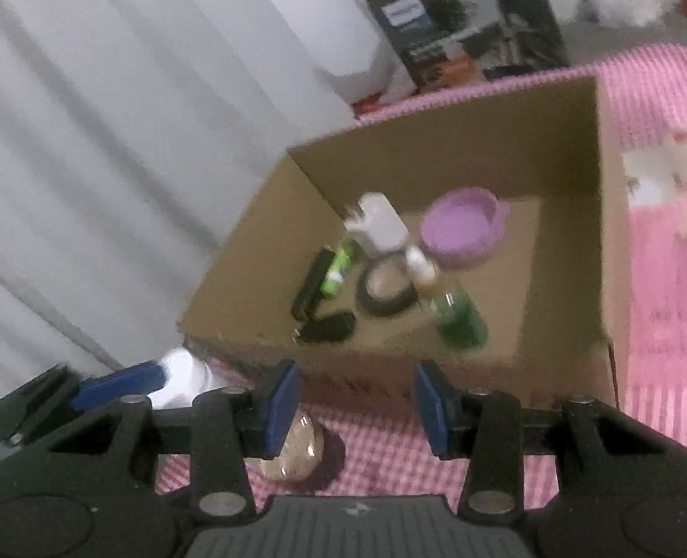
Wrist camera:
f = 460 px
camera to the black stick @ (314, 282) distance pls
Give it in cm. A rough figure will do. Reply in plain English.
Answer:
About 44 cm.
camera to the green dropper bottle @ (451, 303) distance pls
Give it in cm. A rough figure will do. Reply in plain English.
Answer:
About 28 cm.
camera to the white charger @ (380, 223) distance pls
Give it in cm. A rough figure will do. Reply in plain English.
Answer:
About 41 cm.
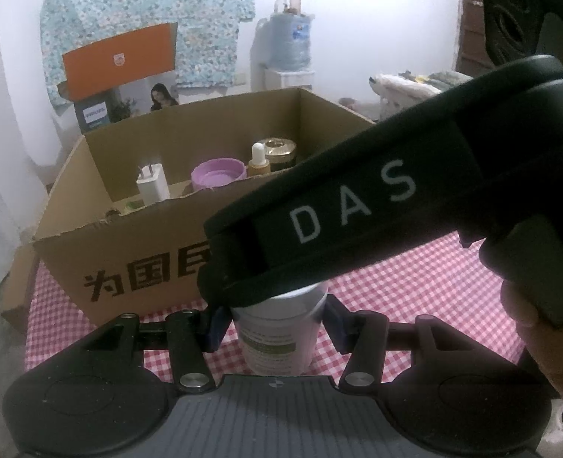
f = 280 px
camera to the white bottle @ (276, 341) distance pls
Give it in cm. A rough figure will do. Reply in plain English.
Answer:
About 12 cm.
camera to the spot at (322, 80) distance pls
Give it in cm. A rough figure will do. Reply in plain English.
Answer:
About 183 cm.
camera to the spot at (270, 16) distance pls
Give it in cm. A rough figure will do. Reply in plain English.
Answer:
About 137 cm.
